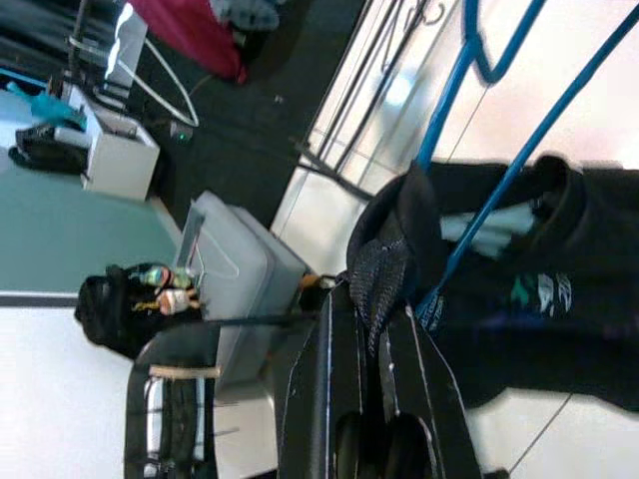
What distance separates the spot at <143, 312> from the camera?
It's roughly 1133mm from the lens.

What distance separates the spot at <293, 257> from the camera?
It's roughly 1257mm from the lens.

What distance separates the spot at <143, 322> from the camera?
It's roughly 1131mm from the lens.

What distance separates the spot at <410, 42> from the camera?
It's roughly 1207mm from the lens.

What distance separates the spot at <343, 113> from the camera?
It's roughly 1372mm from the lens.

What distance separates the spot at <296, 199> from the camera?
It's roughly 1496mm from the lens.

